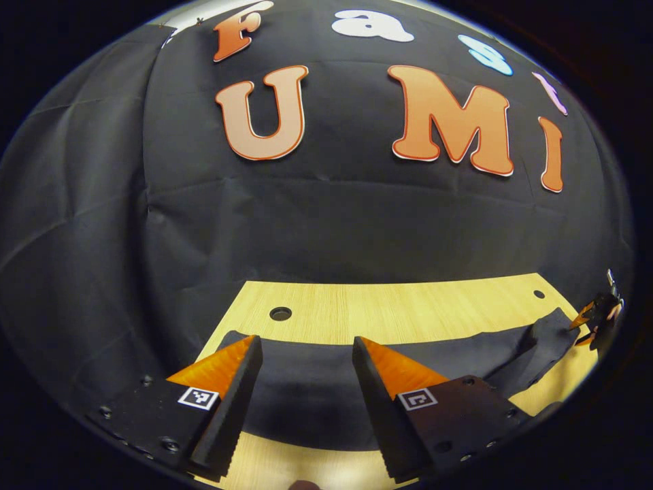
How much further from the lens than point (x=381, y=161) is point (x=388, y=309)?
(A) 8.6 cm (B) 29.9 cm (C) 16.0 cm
(A) 8.6 cm
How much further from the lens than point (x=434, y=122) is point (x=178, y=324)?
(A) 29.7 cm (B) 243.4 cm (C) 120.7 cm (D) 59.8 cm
(A) 29.7 cm
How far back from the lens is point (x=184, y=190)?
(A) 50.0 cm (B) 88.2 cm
(A) 50.0 cm
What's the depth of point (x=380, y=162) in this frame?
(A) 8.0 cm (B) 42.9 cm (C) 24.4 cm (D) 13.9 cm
(B) 42.9 cm
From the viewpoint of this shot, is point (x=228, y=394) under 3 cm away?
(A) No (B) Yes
(A) No
